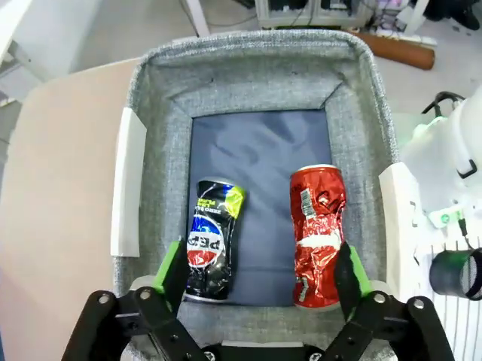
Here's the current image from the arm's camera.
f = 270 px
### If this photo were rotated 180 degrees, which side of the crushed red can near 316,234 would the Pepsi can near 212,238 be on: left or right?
Right.

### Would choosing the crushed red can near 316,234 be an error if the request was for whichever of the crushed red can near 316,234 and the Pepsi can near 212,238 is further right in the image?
No.

